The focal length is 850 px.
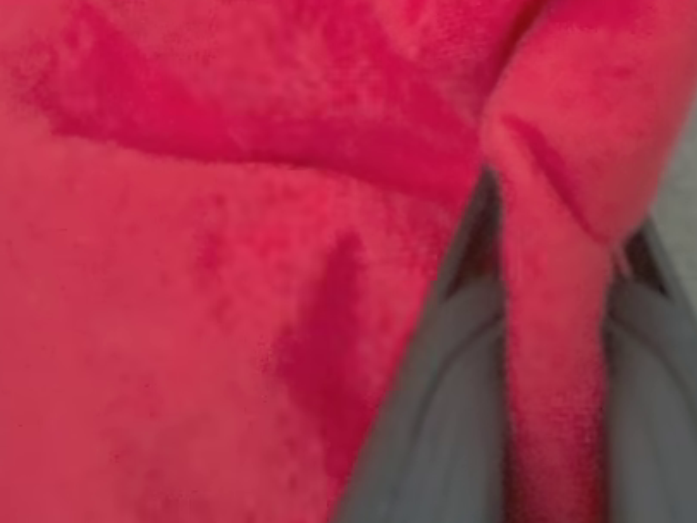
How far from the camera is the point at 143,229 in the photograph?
0.560 ft

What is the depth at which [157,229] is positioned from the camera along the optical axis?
6.69 inches

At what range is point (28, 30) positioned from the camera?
0.175 meters

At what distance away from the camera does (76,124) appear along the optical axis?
0.572 feet

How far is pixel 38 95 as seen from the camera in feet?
0.575

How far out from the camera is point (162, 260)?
170 mm

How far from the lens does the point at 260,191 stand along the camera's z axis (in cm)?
16.2

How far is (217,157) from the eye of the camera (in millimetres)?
167
